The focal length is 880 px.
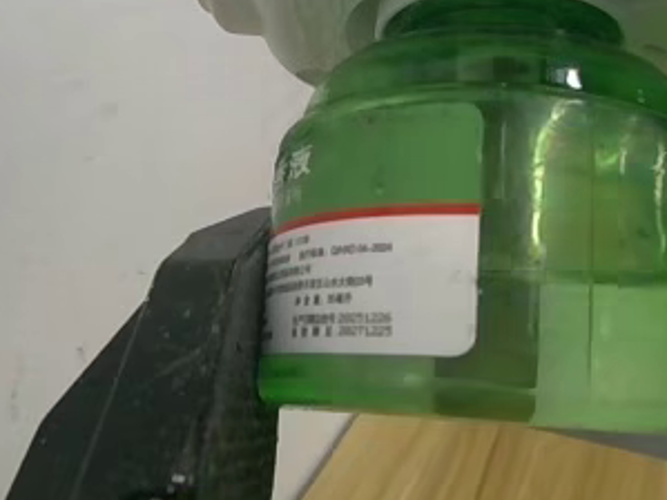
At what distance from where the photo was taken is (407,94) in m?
0.068

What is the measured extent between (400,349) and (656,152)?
0.025 m

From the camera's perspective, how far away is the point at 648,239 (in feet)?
0.217

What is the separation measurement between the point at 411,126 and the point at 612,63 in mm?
18

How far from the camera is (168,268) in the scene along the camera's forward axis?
79mm

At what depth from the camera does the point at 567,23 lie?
7.5 cm

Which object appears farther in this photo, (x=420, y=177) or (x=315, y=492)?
(x=315, y=492)

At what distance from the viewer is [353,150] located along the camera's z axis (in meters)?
0.070

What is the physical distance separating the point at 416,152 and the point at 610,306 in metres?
0.019

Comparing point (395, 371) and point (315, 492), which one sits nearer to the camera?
point (395, 371)

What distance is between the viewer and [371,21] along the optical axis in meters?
0.084

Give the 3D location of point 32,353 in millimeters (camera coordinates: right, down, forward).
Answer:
(-88, 30, 269)

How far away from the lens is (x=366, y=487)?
0.509 meters

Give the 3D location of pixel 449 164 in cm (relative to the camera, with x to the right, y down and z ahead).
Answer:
(0.9, -0.7, 6.6)

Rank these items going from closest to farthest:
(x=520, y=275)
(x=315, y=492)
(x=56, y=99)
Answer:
(x=520, y=275), (x=56, y=99), (x=315, y=492)

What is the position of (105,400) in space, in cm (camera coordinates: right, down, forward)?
(-1.7, 1.1, 6.8)

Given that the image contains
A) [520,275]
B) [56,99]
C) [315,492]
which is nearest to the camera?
[520,275]

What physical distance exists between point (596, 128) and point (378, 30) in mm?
28

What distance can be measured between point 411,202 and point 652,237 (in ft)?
0.062

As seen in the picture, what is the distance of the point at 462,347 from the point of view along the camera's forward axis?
0.213 ft

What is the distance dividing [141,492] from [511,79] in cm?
4.0

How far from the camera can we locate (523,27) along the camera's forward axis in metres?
0.071

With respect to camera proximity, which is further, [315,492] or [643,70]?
[315,492]
